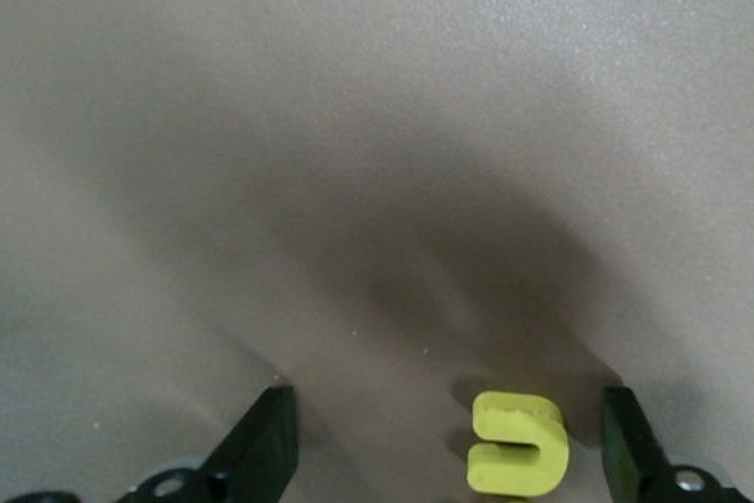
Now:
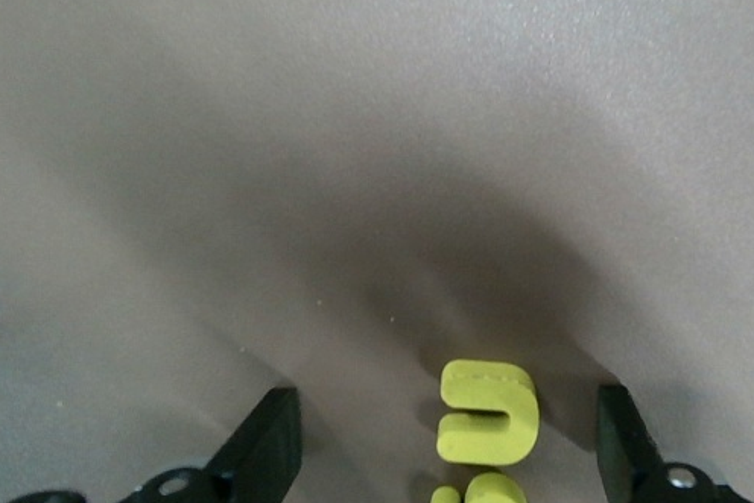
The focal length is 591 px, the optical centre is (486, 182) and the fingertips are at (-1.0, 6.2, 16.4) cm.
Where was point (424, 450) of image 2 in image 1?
[452, 477]
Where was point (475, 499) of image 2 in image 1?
out of view
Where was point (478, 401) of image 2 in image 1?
[509, 434]
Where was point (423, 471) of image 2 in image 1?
[451, 498]
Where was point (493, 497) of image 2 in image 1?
out of view
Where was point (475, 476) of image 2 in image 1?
out of view
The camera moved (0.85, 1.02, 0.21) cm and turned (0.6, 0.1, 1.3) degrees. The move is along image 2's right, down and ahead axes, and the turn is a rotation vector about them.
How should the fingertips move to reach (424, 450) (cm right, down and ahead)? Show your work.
In image 1: (452, 477)
Lens distortion: small
Corrected for the turn = (452, 477) rotated by (-0.6, -0.1, -1.3) degrees = (458, 486)
Parallax in y = 486 - 450 = 36 px
Pixels from centre = 486 - 182 = 304 px
Depth = (focal length × move down - pixels from centre × move ahead) / parallax = (591 × 1.02 - 304 × 0.21) / 36 = (602.82 - 63.84) / 36 = 538.98 / 36 = 15.0 cm
Right of the camera = (x - centre x) × depth / focal length = (424 - 486) × 15.0 / 591 = -1.6 cm
Down from the camera = (y - centre y) × depth / focal length = (450 - 182) × 15.0 / 591 = 6.8 cm
Offset = (right, down, depth) - fingertips = (-1.6, 6.8, 15.0) - (-1.0, 6.2, 16.4) = (-0.6, 0.6, -1.4) cm
Between the fingers? yes
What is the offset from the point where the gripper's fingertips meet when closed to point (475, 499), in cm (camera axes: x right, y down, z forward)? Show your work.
In image 1: out of view, so can't triangulate
Depth by eye ≈ 14.4 cm
Right of the camera = (x - centre x) × depth / focal length = (475 - 486) × 14.4 / 591 = -0.3 cm
Down from the camera = (y - centre y) × depth / focal length = (499 - 182) × 14.4 / 591 = 7.7 cm
Offset = (right, down, depth) - fingertips = (-0.3, 7.7, 14.4) - (-1.0, 6.2, 16.4) = (0.7, 1.5, -2.0) cm
Between the fingers? maybe
